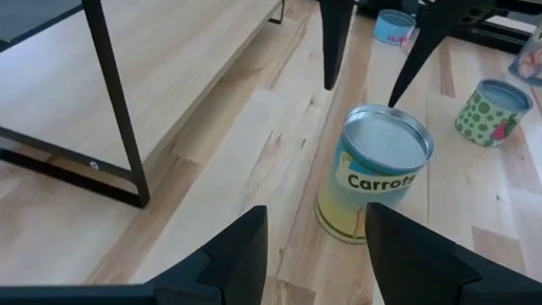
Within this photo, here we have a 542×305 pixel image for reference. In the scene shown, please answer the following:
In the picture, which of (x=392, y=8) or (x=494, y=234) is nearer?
(x=494, y=234)

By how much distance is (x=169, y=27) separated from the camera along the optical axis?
16.59 inches

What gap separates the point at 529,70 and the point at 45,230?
677 mm

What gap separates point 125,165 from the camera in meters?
0.263

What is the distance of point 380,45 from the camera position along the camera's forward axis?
0.562m

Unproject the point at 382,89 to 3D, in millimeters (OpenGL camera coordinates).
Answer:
(157, 88, -470)

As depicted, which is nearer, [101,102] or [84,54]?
[101,102]

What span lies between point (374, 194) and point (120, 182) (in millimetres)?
219

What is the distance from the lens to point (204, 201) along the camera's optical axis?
11.98 inches

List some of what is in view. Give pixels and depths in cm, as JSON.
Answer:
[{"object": "shelf", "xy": [146, 68], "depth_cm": 35.5}]

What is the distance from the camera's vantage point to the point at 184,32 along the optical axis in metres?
0.418

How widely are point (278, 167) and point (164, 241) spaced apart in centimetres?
12.9

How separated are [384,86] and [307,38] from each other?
0.154m

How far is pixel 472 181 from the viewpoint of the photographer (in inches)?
14.26

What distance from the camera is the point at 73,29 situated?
390 mm

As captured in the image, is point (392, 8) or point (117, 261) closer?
point (117, 261)

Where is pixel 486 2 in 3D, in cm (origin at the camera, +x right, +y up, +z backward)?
(11.4, 8.0, -17.5)

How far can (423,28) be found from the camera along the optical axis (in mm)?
196
